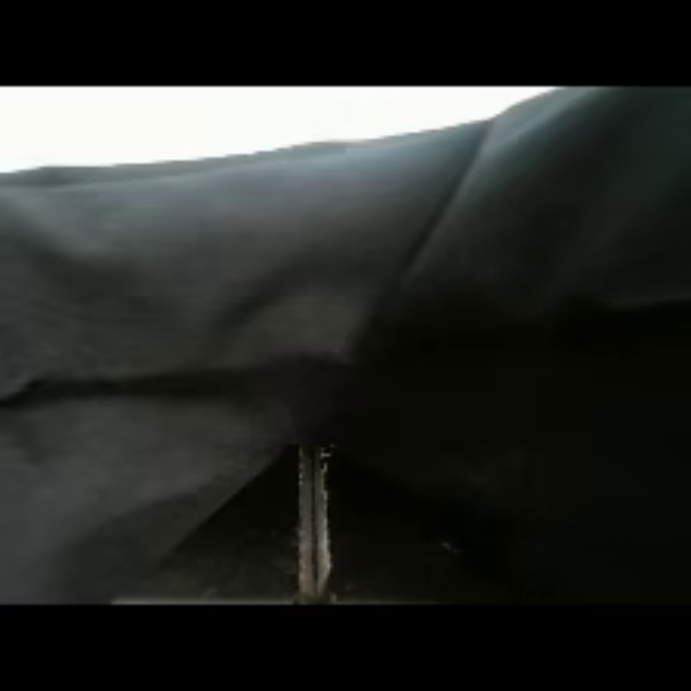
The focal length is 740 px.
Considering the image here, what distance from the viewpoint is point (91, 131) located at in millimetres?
182

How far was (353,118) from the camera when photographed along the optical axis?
0.742 ft

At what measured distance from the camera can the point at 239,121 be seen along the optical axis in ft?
0.677

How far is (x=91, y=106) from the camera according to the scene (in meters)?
0.181

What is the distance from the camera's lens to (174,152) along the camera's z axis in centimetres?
19.9

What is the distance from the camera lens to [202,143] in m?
0.203

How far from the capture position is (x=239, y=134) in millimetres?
207

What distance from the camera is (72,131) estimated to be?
0.179 metres

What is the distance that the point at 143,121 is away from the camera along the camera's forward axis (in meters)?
0.191
